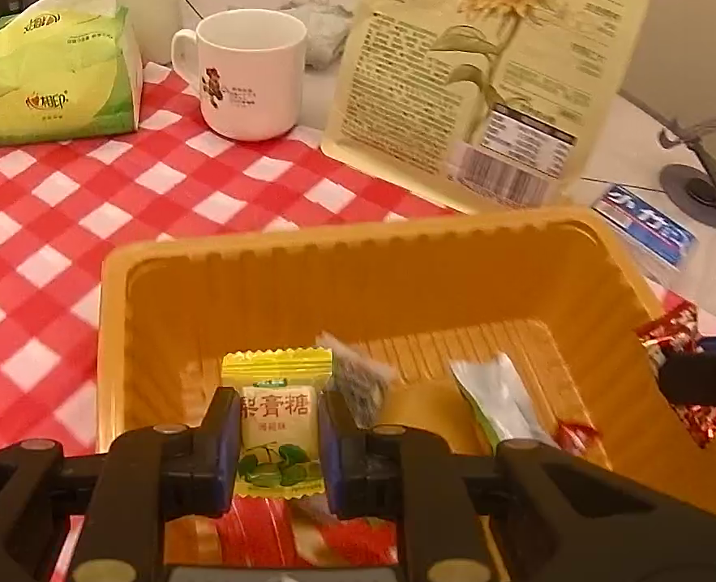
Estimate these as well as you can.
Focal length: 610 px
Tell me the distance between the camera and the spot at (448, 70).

Approx. 0.398 m

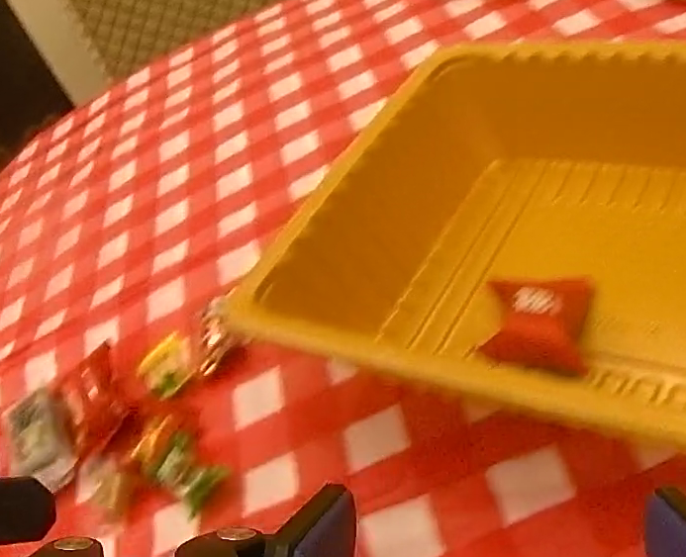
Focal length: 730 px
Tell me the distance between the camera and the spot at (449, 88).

Approx. 0.415 m

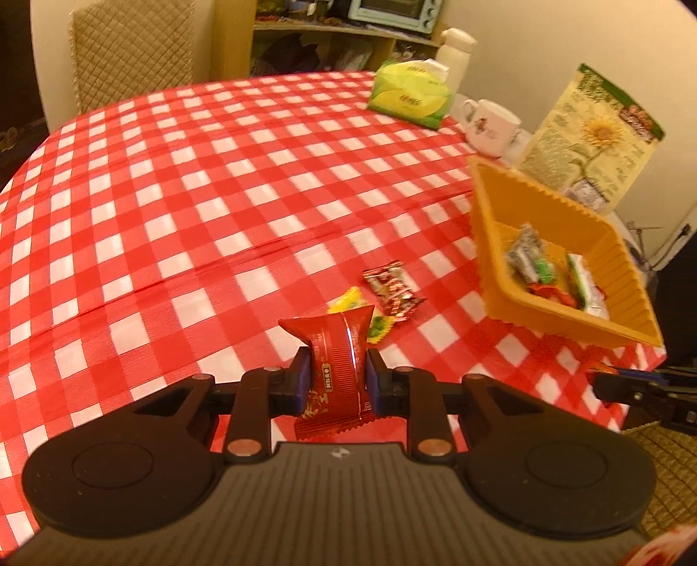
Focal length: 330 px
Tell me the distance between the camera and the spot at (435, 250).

Approx. 0.332 m

